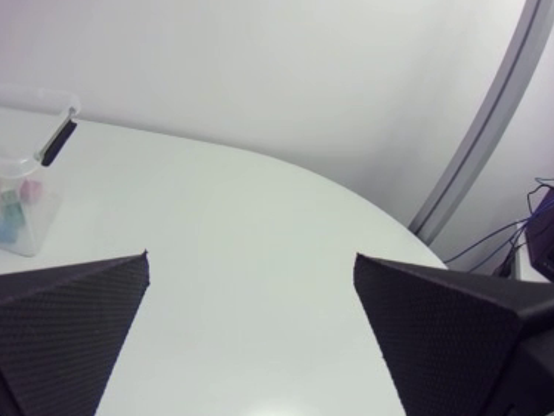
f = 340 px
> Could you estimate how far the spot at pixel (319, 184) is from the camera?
It's 765 mm away.
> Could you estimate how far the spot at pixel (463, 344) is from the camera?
It's 54 mm away.
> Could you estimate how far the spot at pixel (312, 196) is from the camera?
It's 719 mm away.
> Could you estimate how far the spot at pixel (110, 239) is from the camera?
It's 454 mm away.
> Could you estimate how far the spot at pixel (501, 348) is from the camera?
It's 44 mm away.
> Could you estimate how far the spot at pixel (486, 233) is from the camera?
It's 1169 mm away.
